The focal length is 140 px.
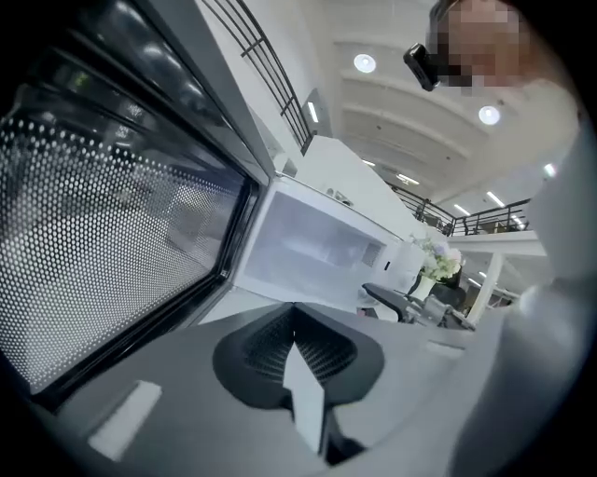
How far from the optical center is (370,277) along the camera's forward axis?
1.032 feet

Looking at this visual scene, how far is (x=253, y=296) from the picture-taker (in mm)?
281

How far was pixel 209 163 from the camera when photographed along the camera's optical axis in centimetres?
9.3

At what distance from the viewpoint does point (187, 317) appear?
12.3cm

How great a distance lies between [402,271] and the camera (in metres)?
0.288

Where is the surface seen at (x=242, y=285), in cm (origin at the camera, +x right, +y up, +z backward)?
(-11.0, -10.0, -27.5)

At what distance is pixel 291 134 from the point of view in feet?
9.351

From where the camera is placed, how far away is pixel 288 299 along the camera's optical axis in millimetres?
304

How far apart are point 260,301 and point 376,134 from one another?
6054mm

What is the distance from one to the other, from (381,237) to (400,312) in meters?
0.181

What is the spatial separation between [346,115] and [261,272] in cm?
592.0

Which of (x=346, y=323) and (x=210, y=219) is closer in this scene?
(x=346, y=323)

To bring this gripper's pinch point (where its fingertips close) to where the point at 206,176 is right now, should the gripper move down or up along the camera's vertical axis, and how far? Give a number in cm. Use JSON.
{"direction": "up", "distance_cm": 10.3}

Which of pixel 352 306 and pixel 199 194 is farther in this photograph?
pixel 352 306

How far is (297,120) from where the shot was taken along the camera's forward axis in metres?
3.087

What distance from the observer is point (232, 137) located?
8.2 centimetres

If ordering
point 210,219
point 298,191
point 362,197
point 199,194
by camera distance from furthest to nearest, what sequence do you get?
point 362,197 → point 298,191 → point 210,219 → point 199,194

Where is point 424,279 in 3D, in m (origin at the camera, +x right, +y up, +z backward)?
(0.483, -0.159, -0.406)

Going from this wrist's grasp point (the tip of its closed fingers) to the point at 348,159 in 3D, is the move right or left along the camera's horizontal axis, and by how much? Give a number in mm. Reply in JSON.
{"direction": "right", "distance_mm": 1334}

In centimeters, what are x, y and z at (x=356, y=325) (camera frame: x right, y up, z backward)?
(3.4, -4.9, -6.7)

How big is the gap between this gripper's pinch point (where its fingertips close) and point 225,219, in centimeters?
13.6

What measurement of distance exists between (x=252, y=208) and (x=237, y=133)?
123 mm

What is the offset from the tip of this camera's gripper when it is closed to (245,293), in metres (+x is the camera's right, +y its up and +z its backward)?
(-0.111, -0.065, -0.164)

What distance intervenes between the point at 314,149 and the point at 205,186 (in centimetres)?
417.3

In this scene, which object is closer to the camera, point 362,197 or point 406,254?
point 406,254

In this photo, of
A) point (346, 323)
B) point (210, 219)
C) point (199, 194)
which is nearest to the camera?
point (346, 323)

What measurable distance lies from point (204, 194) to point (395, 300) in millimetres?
268
